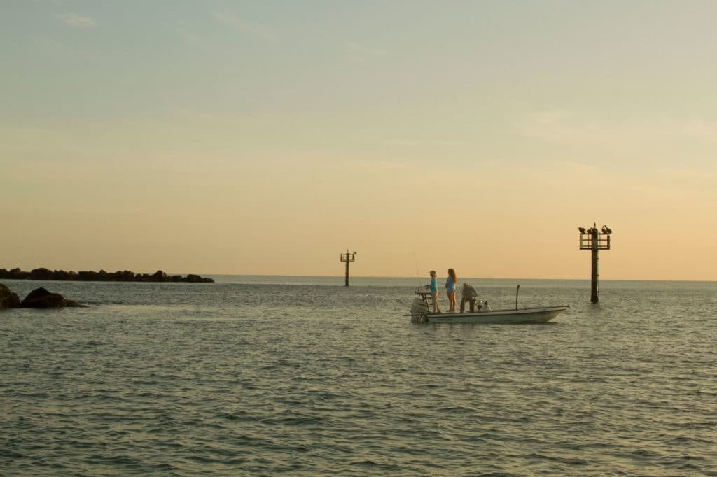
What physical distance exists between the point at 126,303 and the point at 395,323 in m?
32.0

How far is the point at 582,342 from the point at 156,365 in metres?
18.9

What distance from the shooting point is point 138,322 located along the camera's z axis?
4600cm

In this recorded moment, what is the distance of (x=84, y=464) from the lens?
12.8m

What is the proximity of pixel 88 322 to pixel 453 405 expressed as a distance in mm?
32305

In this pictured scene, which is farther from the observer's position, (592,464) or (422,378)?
(422,378)

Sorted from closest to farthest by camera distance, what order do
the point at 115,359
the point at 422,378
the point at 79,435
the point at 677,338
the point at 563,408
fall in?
the point at 79,435, the point at 563,408, the point at 422,378, the point at 115,359, the point at 677,338

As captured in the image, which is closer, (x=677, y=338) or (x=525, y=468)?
(x=525, y=468)

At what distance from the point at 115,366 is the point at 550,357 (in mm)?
15063

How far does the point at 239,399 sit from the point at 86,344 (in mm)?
15358

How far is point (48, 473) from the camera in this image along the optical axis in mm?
12320

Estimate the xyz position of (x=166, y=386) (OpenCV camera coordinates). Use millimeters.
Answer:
(-5113, 3940, 20734)

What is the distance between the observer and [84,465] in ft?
42.0

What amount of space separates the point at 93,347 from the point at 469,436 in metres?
20.2

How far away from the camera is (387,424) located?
15.9 meters

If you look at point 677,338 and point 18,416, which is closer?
point 18,416

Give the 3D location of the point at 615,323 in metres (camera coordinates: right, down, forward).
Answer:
(16.19, 5.37, 49.16)

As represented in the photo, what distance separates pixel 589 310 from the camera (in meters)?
66.9

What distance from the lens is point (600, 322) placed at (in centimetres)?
5003

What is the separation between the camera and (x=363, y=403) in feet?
59.7

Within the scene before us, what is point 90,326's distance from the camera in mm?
41438

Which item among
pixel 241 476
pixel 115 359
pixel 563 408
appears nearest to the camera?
pixel 241 476

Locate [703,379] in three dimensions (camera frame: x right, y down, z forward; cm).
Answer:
(1019, 417, 2303)
